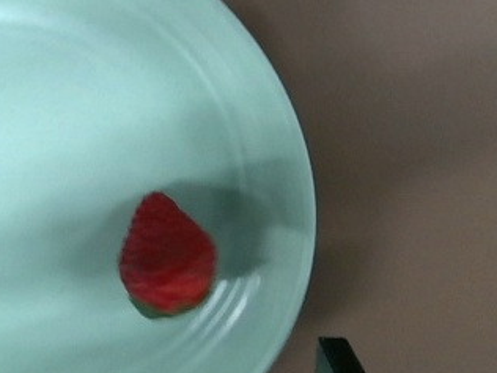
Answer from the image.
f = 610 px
- Is the strawberry near (169,255) thinner than 7.4 centimeters in width? Answer yes or no.
= Yes
- With the wrist camera held in place, toward which side should the strawberry near (169,255) be moved to centre it horizontally in the image?
= right
